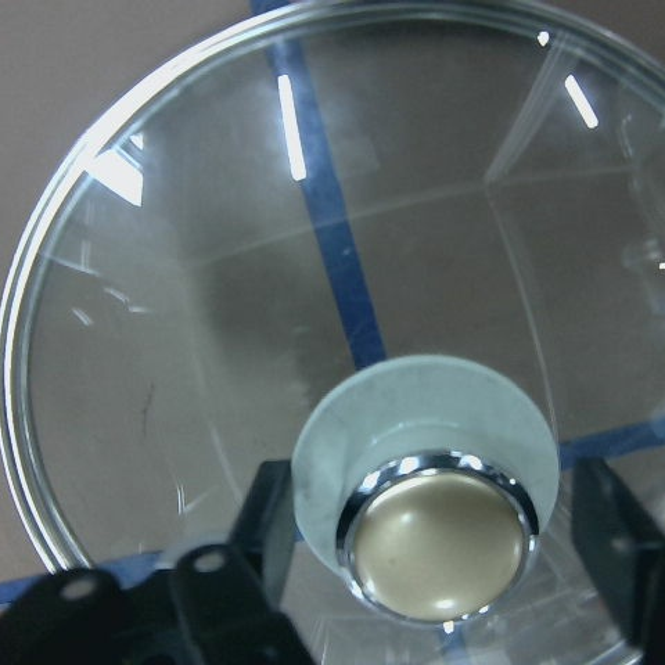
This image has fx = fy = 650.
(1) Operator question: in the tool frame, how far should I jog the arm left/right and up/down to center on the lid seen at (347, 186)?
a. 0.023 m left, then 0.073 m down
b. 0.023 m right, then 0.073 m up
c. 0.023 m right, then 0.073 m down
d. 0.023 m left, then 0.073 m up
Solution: d.
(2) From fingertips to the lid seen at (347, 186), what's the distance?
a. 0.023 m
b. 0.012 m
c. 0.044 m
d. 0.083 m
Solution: d.
